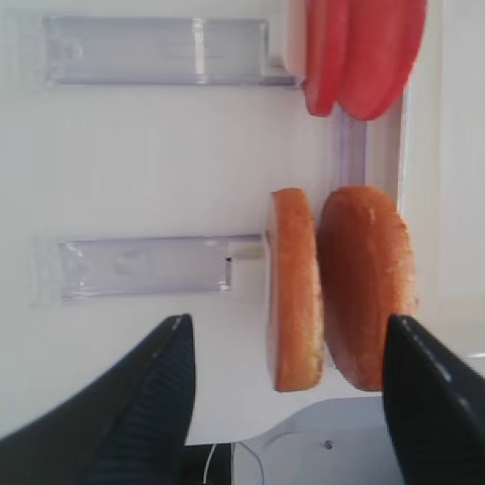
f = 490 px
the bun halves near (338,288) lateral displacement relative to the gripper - right: 0.9 inches
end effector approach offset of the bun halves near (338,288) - 3.9 inches
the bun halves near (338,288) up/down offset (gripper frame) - down: 1.7 inches
